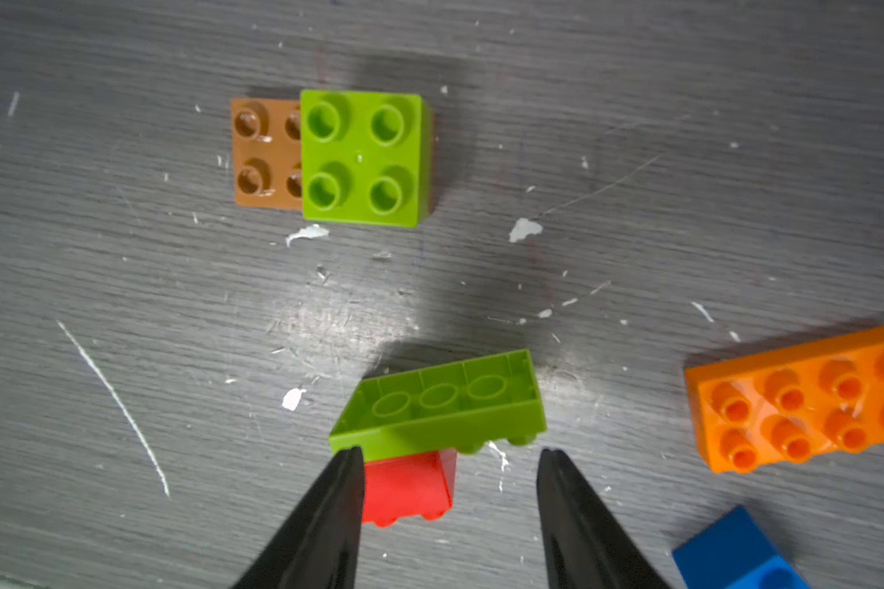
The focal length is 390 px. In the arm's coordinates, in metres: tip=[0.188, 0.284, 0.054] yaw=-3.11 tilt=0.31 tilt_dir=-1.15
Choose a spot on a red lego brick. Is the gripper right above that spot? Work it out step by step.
Red lego brick: at (410, 482)
Going straight down, the gripper lands at: (471, 433)
Offset right in the image ≈ -0.018 m
Offset up in the image ≈ -0.016 m
Image right, in the arm's axes = (cos(yaw), sin(yaw)) = (cos(-3.11), sin(-3.11)) = (-1.000, -0.032)
Image up, in the arm's axes = (-sin(yaw), cos(yaw)) = (0.032, -1.000)
Move = offset right × image right + offset up × image up = -0.018 × (-1.000, -0.032) + (-0.016) × (0.032, -1.000) = (0.017, 0.017) m
New position = tip + move = (0.188, 0.284) + (0.017, 0.017) = (0.205, 0.301) m
Distance to move = √(0.017² + 0.017²) = 0.024 m
Lined up (within 0.02 m)? 0.024 ≥ 0.02, so no
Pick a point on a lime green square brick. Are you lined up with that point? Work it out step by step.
Lime green square brick: at (365, 132)
Going straight down, the gripper lands at: (471, 433)
Offset right in the image ≈ -0.028 m
Offset up in the image ≈ 0.076 m
Image right, in the arm's axes = (cos(yaw), sin(yaw)) = (cos(-3.11), sin(-3.11)) = (-1.000, -0.032)
Image up, in the arm's axes = (-sin(yaw), cos(yaw)) = (0.032, -1.000)
Move = offset right × image right + offset up × image up = -0.028 × (-1.000, -0.032) + 0.076 × (0.032, -1.000) = (0.030, -0.075) m
New position = tip + move = (0.188, 0.284) + (0.030, -0.075) = (0.218, 0.209) m
Distance to move = √(0.030² + (-0.075)²) = 0.081 m
Lined up (within 0.02 m)? 0.081 ≥ 0.02, so no
